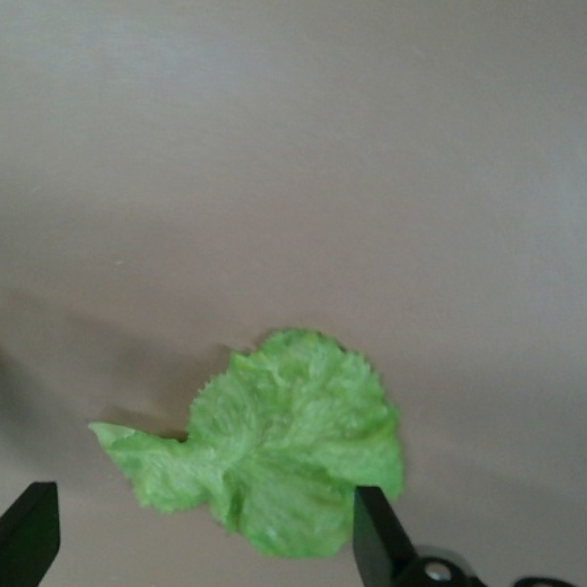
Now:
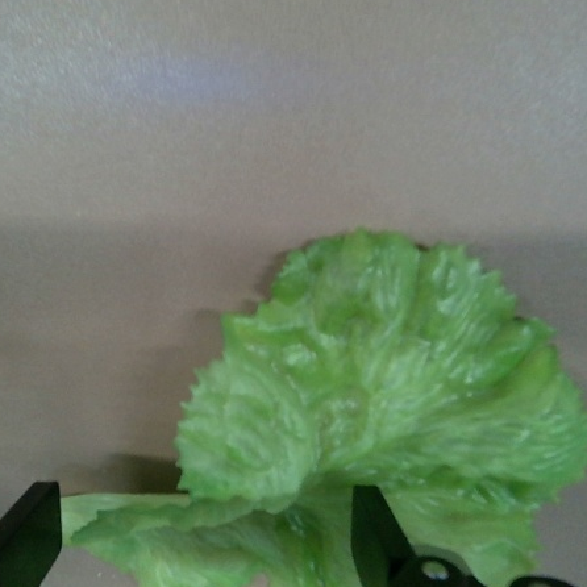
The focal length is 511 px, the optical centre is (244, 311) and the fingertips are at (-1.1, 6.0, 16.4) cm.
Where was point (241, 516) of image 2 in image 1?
[207, 459]
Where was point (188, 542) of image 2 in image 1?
[171, 469]
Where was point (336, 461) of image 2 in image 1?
[266, 448]
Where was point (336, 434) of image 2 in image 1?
[270, 433]
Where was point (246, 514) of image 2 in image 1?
[211, 458]
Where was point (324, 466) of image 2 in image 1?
[259, 449]
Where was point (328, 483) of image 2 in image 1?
[258, 459]
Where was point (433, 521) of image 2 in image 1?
[308, 497]
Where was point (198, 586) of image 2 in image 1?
[167, 497]
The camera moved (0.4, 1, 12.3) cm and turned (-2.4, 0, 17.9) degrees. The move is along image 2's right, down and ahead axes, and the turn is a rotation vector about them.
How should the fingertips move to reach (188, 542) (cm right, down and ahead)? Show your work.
Same point in image 1: (171, 469)
Lens distortion: small
With the camera's turn undone = (171, 469) rotated by (2.4, 0, -17.9) degrees = (220, 461)
Disparity in y = 461 - 542 = -81 px
Pixels from centre = 461 - 311 = 150 px
Depth = (focal length * move down - pixels from centre * move ahead) / disparity = (511 * 1 - 150 * 12.3) / (-81) = (511 - 1845) / (-81) = -1334 / (-81) = 16.5 cm
Right of the camera = (x - centre x) * depth / focal length = (188 - 244) * 16.5 / 511 = -1.8 cm
Down from the camera = (y - centre y) * depth / focal length = (542 - 311) * 16.5 / 511 = 7.5 cm
From the fingertips = (right, down, depth) - fingertips = (-1.8, 7.5, 16.5) - (-1.1, 6.0, 16.4) = (-0.7, 1.5, 0.1) cm
Is that point where the fingertips would close? maybe
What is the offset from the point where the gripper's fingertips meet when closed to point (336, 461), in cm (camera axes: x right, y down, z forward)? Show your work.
Same point in image 1: (266, 448)
Lens distortion: small
With the camera's turn undone = (266, 448) rotated by (2.4, 0, -17.9) degrees = (303, 412)
Disparity in y = 412 - 461 = -49 px
Pixels from centre = 412 - 311 = 101 px
Depth = (focal length * move down - pixels from centre * move ahead) / disparity = (511 * 1 - 101 * 12.3) / (-49) = (511 - 1242.3) / (-49) = -731.3 / (-49) = 14.9 cm
Right of the camera = (x - centre x) * depth / focal length = (336 - 244) * 14.9 / 511 = 2.7 cm
Down from the camera = (y - centre y) * depth / focal length = (461 - 311) * 14.9 / 511 = 4.4 cm
From the fingertips = (right, down, depth) - fingertips = (2.7, 4.4, 14.9) - (-1.1, 6.0, 16.4) = (3.8, -1.6, -1.5) cm
Is that point where the fingertips would close? maybe
